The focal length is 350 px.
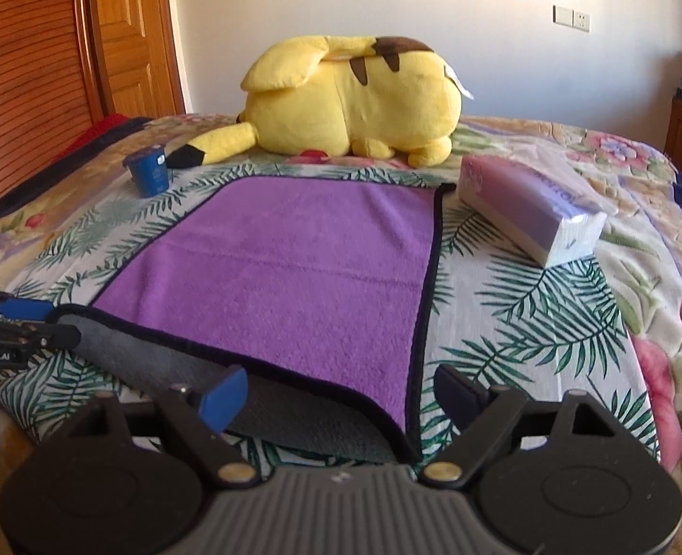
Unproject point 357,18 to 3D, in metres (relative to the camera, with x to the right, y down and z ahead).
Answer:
(0.071, -1.106, 1.202)

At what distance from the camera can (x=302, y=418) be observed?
155 millimetres

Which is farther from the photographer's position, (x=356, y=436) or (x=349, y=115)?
(x=349, y=115)

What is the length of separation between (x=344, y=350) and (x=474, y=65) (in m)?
1.46

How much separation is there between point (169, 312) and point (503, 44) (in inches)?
60.05

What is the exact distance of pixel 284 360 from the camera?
0.21m

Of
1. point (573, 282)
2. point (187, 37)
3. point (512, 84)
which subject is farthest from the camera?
point (187, 37)

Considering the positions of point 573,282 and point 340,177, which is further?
point 340,177

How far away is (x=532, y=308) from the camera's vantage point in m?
0.24

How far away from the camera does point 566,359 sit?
0.20 m

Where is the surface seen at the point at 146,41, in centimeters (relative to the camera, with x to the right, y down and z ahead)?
(-94.3, -115.6, 121.9)

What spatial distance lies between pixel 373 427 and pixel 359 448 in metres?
0.02

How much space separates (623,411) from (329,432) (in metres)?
0.19

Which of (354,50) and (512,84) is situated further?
(512,84)

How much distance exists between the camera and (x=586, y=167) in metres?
0.53

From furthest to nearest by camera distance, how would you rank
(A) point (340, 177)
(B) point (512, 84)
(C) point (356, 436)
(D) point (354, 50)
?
(B) point (512, 84), (D) point (354, 50), (A) point (340, 177), (C) point (356, 436)

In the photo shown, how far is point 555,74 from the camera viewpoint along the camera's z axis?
1.08 metres

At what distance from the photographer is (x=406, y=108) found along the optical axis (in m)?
0.49

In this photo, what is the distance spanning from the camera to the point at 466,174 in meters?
0.36

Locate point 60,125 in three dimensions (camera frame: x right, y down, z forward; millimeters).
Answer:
(-699, -386, 604)

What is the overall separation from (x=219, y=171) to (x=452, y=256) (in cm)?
37.7

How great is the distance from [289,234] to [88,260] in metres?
0.24

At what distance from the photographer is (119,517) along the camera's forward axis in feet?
0.12
